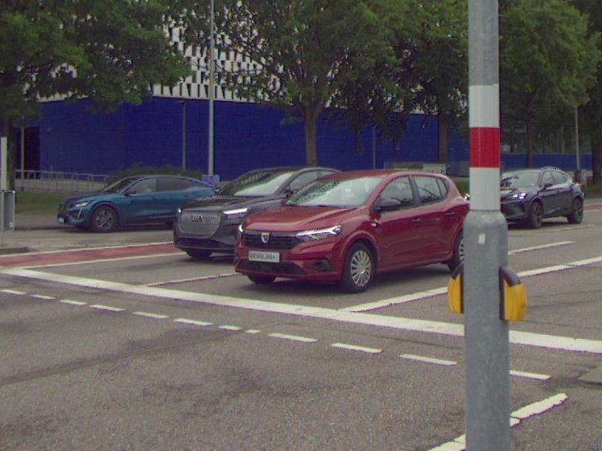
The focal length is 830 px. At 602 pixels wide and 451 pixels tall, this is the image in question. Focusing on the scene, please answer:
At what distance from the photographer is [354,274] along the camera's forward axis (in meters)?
10.5

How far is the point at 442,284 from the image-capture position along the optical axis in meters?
10.6

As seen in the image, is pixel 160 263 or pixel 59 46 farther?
pixel 59 46

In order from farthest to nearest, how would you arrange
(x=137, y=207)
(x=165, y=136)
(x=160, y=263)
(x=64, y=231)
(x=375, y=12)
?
(x=165, y=136), (x=375, y=12), (x=137, y=207), (x=64, y=231), (x=160, y=263)

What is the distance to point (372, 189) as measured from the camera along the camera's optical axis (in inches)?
430

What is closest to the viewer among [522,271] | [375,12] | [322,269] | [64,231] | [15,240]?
[322,269]

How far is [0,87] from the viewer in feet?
91.6

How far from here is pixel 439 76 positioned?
3743 centimetres

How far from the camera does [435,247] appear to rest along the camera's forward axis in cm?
1204

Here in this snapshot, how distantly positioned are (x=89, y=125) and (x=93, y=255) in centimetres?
3336

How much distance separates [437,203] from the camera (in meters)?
12.1

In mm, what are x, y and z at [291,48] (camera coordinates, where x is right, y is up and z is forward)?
(-366, 6446, 31136)

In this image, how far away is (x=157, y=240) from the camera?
17.2 m

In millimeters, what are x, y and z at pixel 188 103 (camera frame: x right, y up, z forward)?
(-6609, 6843, 47650)

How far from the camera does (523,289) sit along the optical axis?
10.2 metres

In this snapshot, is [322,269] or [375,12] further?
[375,12]

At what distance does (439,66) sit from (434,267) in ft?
86.0

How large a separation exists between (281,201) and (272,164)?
4283 cm

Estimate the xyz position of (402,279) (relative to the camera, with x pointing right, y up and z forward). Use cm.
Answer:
(128, -65, 1112)

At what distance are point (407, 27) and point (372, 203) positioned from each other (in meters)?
24.6

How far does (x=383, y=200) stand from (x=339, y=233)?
97cm

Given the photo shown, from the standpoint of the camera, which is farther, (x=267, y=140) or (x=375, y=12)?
(x=267, y=140)

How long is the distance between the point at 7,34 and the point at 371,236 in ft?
60.1
